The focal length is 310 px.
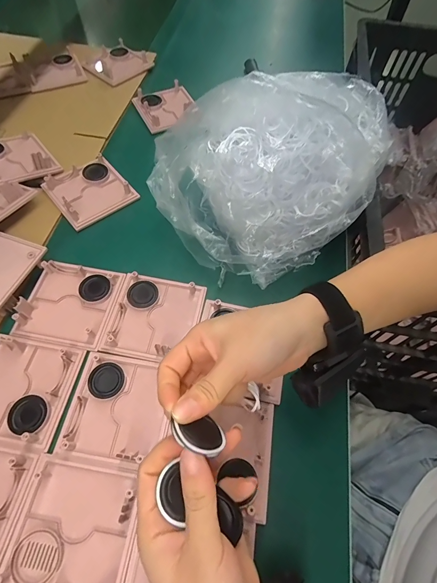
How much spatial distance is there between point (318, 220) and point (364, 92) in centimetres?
14.9

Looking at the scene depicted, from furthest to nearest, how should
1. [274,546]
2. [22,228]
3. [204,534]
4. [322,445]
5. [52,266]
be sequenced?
[22,228]
[52,266]
[322,445]
[274,546]
[204,534]

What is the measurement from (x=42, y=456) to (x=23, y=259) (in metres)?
0.229

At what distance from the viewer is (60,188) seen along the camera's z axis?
1.548 feet

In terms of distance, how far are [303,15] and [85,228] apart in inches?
32.31

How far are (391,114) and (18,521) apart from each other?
1.073m

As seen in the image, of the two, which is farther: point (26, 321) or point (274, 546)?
point (26, 321)

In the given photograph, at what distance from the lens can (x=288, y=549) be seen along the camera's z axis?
0.309 meters

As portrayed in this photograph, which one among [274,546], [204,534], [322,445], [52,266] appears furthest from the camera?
[52,266]

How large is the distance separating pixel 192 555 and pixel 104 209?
0.429 metres

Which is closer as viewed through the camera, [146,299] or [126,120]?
[146,299]

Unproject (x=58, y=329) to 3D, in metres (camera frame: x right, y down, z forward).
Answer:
(-0.191, 0.045, 0.374)

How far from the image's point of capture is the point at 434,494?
0.338m

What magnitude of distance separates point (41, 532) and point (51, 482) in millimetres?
39

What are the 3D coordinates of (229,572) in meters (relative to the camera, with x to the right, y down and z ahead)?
(0.006, 0.153, 0.170)

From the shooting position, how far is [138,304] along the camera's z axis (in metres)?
0.390

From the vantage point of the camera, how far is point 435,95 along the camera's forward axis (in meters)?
0.754

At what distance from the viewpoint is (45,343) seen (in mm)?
365

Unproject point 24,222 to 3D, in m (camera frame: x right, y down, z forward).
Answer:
(-0.288, -0.102, 0.462)

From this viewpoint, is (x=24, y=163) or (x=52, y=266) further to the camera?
(x=24, y=163)

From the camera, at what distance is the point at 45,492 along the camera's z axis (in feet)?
0.972

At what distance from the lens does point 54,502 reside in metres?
0.293

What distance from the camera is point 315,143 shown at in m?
0.374
